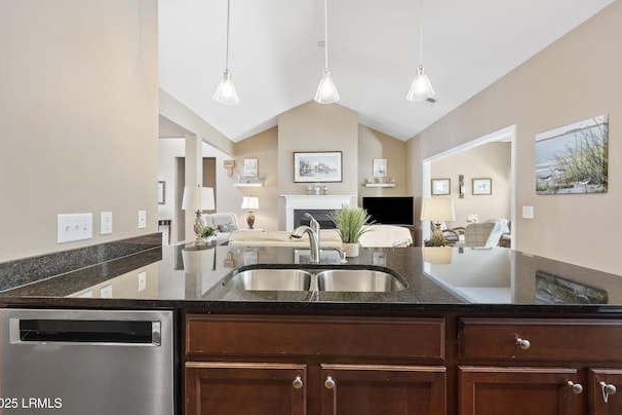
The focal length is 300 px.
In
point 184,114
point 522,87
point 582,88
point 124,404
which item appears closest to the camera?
point 124,404

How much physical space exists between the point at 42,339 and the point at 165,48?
322 cm

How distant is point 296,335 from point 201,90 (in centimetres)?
420

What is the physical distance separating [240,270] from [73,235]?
73 centimetres

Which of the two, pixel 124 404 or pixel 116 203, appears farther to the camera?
pixel 116 203

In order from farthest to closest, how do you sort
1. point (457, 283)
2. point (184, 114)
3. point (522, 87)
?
point (184, 114) > point (522, 87) > point (457, 283)

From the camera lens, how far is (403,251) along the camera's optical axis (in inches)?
79.6

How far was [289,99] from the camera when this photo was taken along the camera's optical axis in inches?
246

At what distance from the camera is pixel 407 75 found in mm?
4284

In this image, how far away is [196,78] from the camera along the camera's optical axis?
3.94 metres

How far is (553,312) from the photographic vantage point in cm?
92

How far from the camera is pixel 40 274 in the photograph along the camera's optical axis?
1130 mm

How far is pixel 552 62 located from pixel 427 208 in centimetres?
189

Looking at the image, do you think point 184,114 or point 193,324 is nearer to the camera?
point 193,324

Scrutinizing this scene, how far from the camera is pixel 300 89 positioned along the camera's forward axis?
5.87m

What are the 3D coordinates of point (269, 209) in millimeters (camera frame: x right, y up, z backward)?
(-1045, -37, -7592)

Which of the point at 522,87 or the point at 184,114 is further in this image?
the point at 184,114

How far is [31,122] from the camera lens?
3.59 ft

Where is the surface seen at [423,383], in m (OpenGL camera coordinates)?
(0.35, -0.55, -0.95)

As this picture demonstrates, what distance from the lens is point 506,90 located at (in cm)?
341

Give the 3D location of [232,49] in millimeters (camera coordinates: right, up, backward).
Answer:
(-967, 1941, -3691)

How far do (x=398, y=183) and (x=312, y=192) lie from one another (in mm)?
2254

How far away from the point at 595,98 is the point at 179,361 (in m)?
3.19
